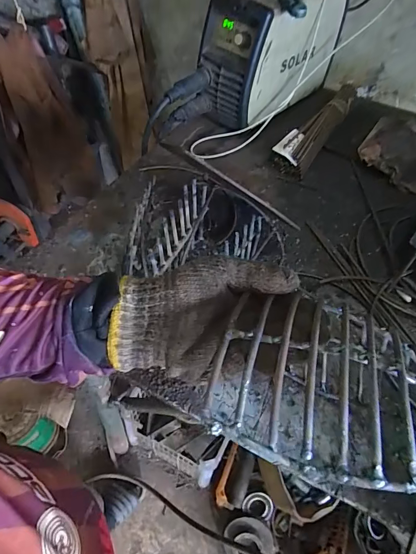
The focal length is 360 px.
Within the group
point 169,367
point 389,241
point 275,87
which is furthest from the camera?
point 275,87

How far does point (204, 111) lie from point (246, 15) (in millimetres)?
183

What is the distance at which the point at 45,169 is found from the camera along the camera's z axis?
1.242 meters

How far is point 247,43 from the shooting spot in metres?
0.686

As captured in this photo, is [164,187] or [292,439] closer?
[292,439]

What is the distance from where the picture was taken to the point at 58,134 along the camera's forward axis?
106.9cm

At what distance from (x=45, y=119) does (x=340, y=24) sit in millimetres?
810

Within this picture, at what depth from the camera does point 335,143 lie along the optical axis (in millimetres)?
774

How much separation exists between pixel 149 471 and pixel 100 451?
17.4cm

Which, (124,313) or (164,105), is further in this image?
(164,105)

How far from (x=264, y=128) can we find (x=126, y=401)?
2.139ft

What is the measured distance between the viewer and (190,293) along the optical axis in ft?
0.908

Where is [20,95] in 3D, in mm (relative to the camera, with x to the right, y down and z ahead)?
(-464, -451, 898)

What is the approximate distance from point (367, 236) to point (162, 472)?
956 millimetres

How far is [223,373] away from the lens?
285mm

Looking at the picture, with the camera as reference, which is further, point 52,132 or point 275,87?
point 52,132

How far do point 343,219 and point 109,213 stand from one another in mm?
408

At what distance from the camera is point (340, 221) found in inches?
25.55

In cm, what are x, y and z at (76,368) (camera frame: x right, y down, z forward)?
(-9.8, 6.9, 27.1)

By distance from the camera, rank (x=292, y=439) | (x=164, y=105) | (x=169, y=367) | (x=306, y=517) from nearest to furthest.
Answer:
(x=169, y=367), (x=292, y=439), (x=164, y=105), (x=306, y=517)

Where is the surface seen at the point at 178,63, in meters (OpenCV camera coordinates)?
(-0.094, -0.687, 1.163)

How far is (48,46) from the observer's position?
1.073 metres

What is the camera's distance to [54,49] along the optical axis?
1087 mm
